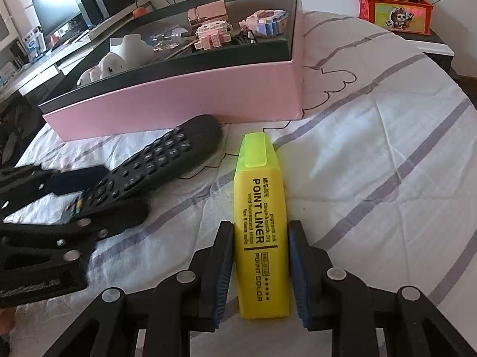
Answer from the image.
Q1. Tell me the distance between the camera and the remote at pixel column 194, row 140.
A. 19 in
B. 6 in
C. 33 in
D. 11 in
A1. B

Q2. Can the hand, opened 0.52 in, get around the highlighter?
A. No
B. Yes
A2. A

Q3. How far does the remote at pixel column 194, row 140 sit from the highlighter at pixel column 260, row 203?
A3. 3 in

